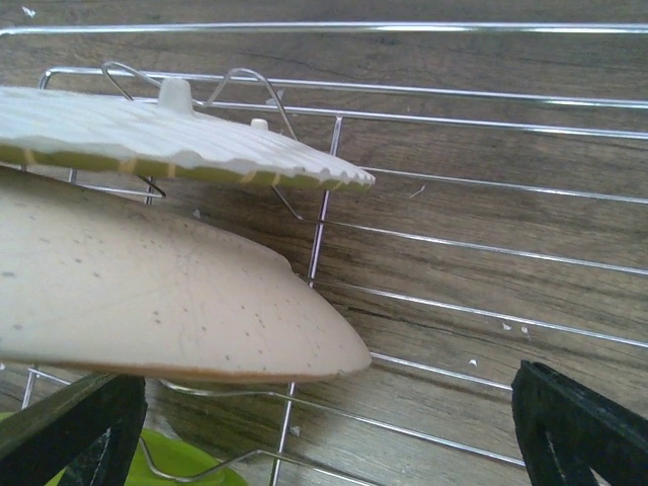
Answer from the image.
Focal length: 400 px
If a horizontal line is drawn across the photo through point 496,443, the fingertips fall above it.
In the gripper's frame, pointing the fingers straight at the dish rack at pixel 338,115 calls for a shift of 1 centimetre right and 4 centimetres up.
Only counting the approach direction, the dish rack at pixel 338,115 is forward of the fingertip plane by 17 centimetres.
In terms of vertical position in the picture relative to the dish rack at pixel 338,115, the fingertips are further down.
